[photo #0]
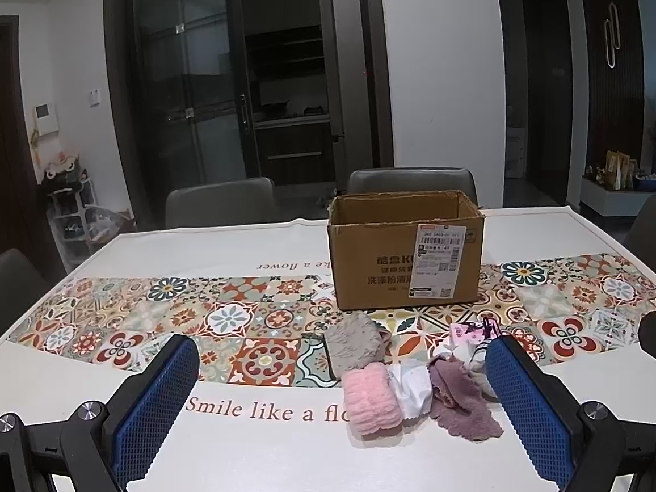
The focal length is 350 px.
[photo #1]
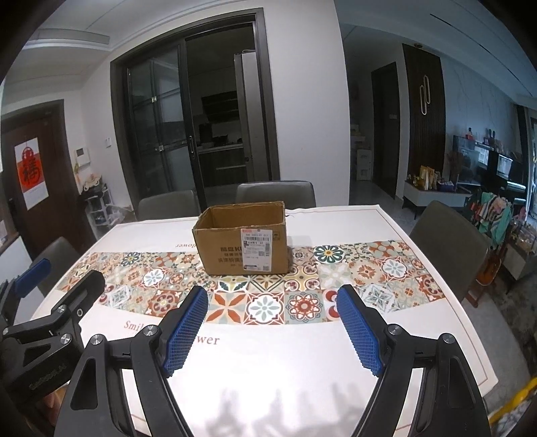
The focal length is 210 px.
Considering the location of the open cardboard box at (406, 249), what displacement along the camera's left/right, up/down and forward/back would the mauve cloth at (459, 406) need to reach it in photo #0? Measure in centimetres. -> 3.7 to the left, 16.8 up, 16.6 forward
